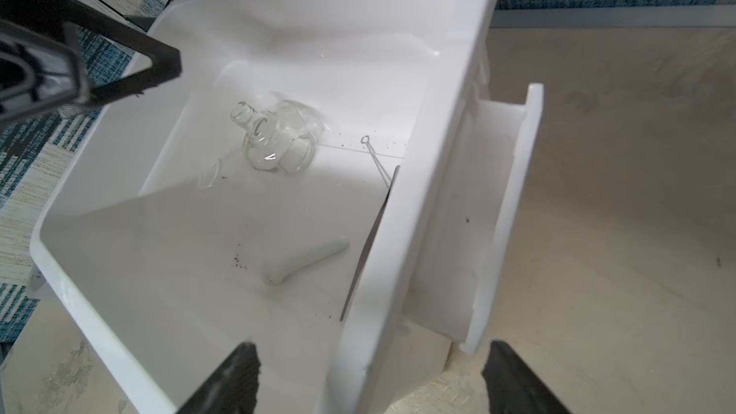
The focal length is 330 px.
- the white bin at (353, 33) sideways correction: 0.4 inches left
- up/down move to align with the white bin at (353, 33) (tool frame): 2.6 inches up
- forward reach from the fingertips to the white bin at (353, 33): 7.5 inches
